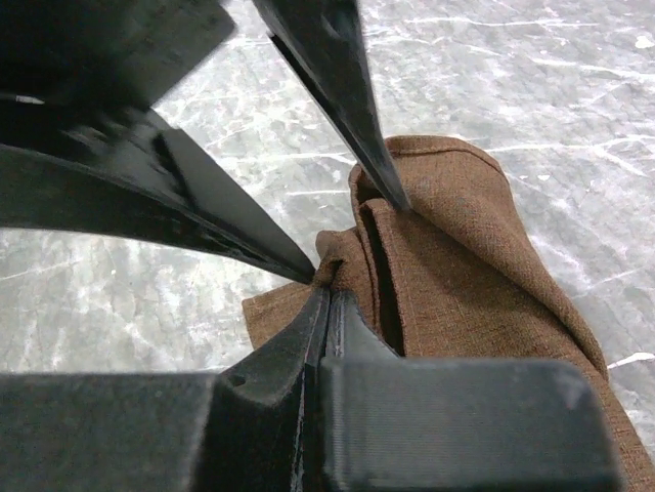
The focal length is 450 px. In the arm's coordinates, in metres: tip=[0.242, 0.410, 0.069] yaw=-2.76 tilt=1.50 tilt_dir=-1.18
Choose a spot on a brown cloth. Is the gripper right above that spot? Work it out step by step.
Brown cloth: at (441, 269)
Where the gripper would land: (359, 363)
Offset right in the image: about 0.038 m
Offset up in the image: about 0.031 m
Image right, in the arm's axes = (cos(yaw), sin(yaw)) = (cos(-2.76), sin(-2.76)) = (-0.928, -0.372)
Image up, in the arm's axes = (-sin(yaw), cos(yaw)) = (0.372, -0.928)
Move = offset right * image right + offset up * image up = 0.038 * (-0.928, -0.372) + 0.031 * (0.372, -0.928) = (-0.024, -0.043) m
Goal = tip + move = (0.242, 0.410) + (-0.024, -0.043) = (0.218, 0.367) m
Distance to move = sqrt((-0.024)^2 + (-0.043)^2) = 0.049 m
Lined up (within 0.02 m)? 0.049 >= 0.02, so no
